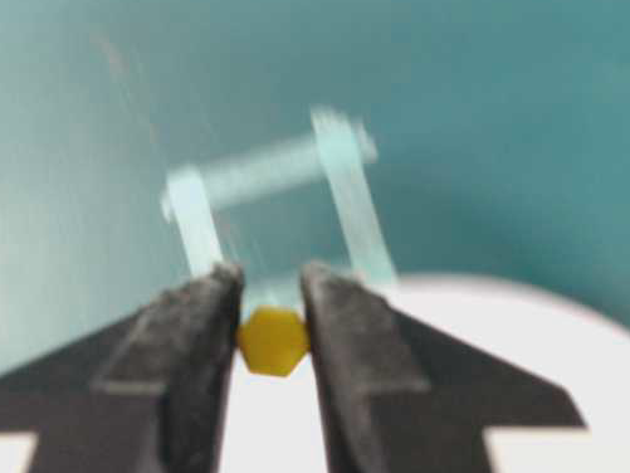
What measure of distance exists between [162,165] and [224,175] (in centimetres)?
2.2

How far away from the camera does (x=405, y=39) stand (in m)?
0.277

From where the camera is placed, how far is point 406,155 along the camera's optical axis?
0.893ft

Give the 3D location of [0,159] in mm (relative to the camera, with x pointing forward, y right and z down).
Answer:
(287, -112, -28)

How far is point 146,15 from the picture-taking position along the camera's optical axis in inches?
11.33

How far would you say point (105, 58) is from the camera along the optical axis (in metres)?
0.288

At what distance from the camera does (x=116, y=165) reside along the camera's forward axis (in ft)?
0.927

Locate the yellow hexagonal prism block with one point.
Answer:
(274, 340)

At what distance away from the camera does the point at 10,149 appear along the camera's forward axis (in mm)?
287

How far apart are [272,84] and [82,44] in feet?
0.231

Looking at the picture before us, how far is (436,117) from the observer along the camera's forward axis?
0.273 meters

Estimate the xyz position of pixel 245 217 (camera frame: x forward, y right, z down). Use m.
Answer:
(0.276, -0.023, -0.007)

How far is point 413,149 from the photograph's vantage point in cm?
27.2

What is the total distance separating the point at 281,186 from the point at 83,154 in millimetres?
71

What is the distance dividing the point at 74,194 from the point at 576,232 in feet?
0.553
